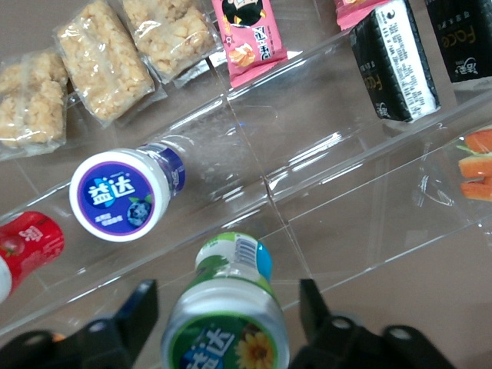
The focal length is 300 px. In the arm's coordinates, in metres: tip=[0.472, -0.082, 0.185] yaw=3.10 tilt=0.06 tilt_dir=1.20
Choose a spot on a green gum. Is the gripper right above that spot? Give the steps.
Green gum: at (225, 323)
Going straight down, the gripper lands at: (230, 286)
Gap right in the picture ≈ 0.001 m
Gap up in the picture ≈ 0.005 m (measured parallel to the ground, though from here the point appears below the landing spot)
Picture right, in the arm's axes = (cos(yaw), sin(yaw)) = (cos(3.10), sin(3.10)) = (-0.999, 0.042)
Picture up, in the arm's axes = (-sin(yaw), cos(yaw)) = (-0.042, -0.999)
Move = gap right × picture right + gap up × picture up = 0.001 × (-0.999, 0.042) + 0.005 × (-0.042, -0.999) = (-0.001, -0.005) m
New position = tip + move = (0.472, -0.082) + (-0.001, -0.005) = (0.471, -0.087) m
Distance to move = √((-0.001)² + (-0.005)²) = 0.005 m
Lined up (within 0.02 m)? 0.005 < 0.02, so yes
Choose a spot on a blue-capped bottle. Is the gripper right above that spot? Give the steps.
Blue-capped bottle: at (124, 194)
Going straight down, the gripper lands at: (230, 286)
Gap right in the picture ≈ -0.063 m
Gap up in the picture ≈ 0.045 m
Picture right, in the arm's axes = (cos(yaw), sin(yaw)) = (cos(3.10), sin(3.10)) = (-0.999, 0.042)
Picture up, in the arm's axes = (-sin(yaw), cos(yaw)) = (-0.042, -0.999)
Move = gap right × picture right + gap up × picture up = -0.063 × (-0.999, 0.042) + 0.045 × (-0.042, -0.999) = (0.061, -0.048) m
New position = tip + move = (0.472, -0.082) + (0.061, -0.048) = (0.533, -0.130) m
Distance to move = √(0.061² + (-0.048)²) = 0.078 m
Lined up (within 0.02 m)? 0.078 ≥ 0.02, so no
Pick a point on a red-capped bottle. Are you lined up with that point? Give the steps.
Red-capped bottle: at (27, 242)
Going straight down, the gripper lands at: (230, 286)
Gap right in the picture ≈ -0.161 m
Gap up in the picture ≈ 0.000 m
Picture right, in the arm's axes = (cos(yaw), sin(yaw)) = (cos(3.10), sin(3.10)) = (-0.999, 0.042)
Picture up, in the arm's axes = (-sin(yaw), cos(yaw)) = (-0.042, -0.999)
Move = gap right × picture right + gap up × picture up = -0.161 × (-0.999, 0.042) + 0.000 × (-0.042, -0.999) = (0.161, -0.007) m
New position = tip + move = (0.472, -0.082) + (0.161, -0.007) = (0.633, -0.089) m
Distance to move = √(0.161² + (-0.007)²) = 0.161 m
Lined up (within 0.02 m)? 0.161 ≥ 0.02, so no
